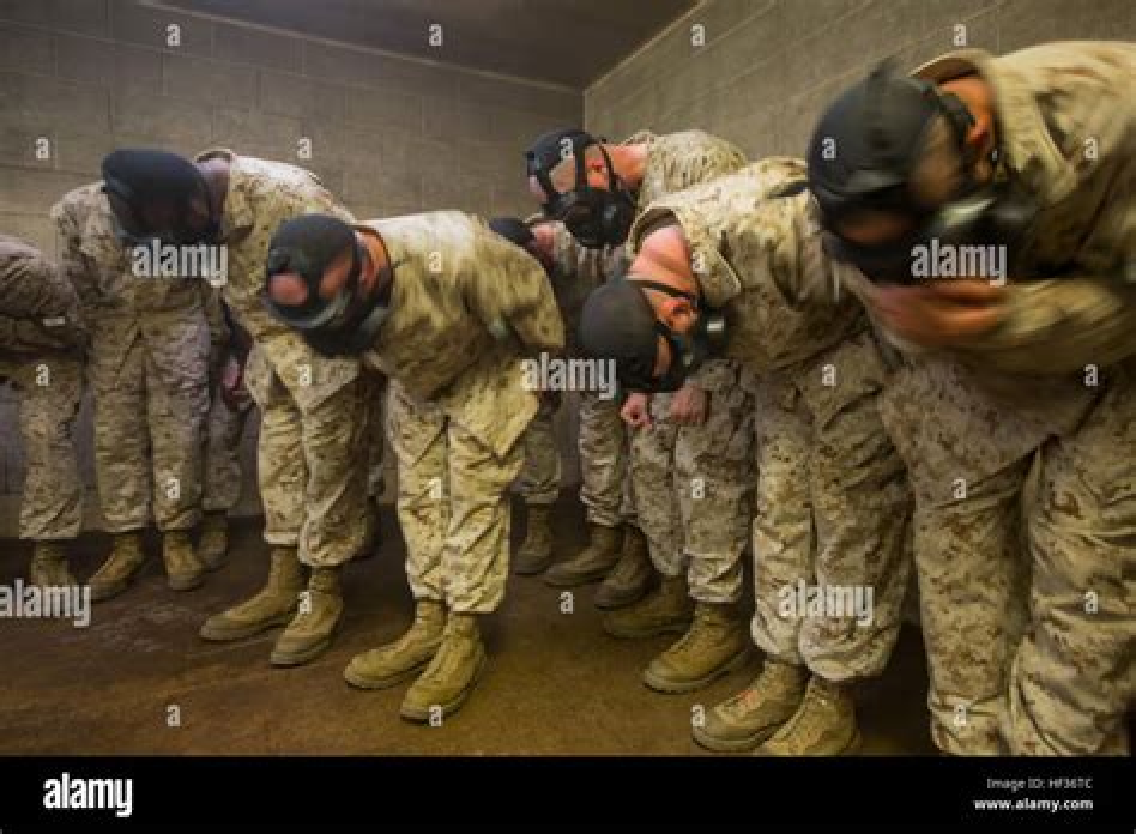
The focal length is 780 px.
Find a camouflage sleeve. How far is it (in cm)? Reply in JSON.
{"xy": [516, 298], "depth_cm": 199.3}
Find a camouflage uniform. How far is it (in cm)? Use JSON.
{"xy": [801, 418], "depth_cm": 174.0}
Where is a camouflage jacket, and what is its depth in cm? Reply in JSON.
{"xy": [245, 272], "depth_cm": 226.0}
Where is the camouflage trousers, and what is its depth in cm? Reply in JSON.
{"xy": [830, 516], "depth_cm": 165.6}
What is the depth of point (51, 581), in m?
2.653
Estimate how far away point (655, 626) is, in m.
2.320
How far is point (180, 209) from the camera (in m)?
2.071
